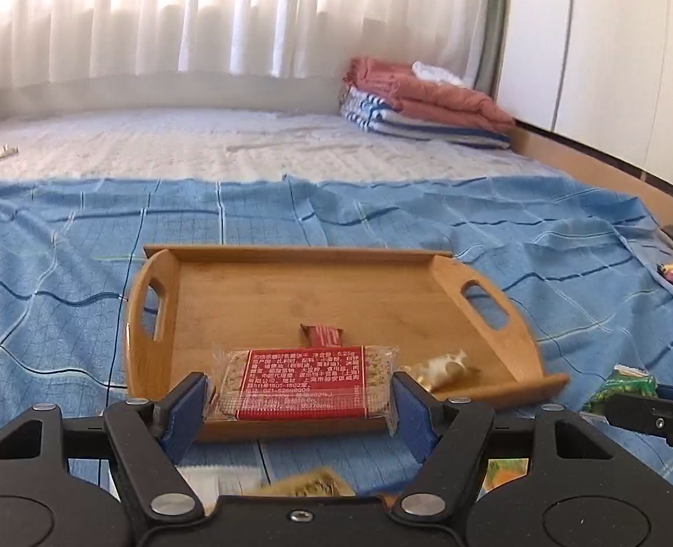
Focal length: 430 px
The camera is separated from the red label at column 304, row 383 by 15 cm.
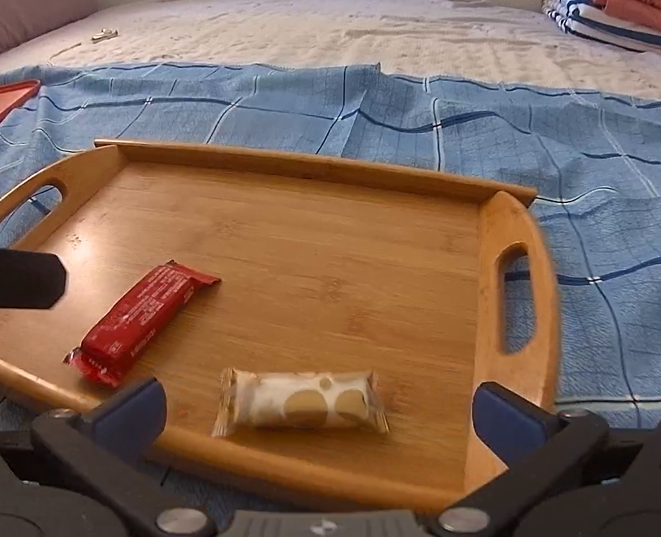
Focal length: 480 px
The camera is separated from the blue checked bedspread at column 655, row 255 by 28 cm.
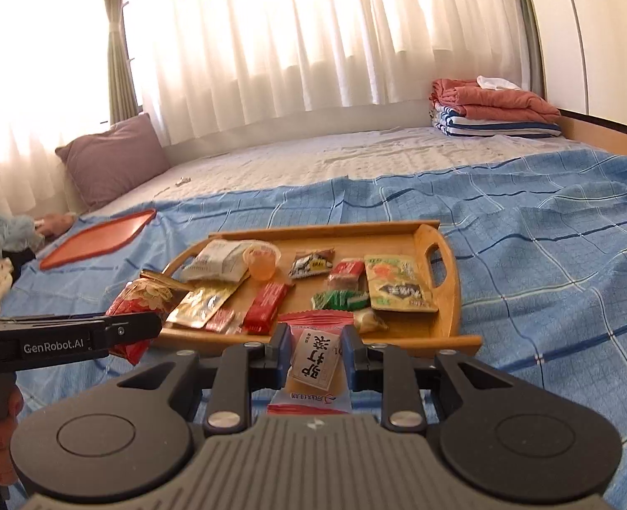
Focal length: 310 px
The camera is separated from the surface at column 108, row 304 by 38 cm.
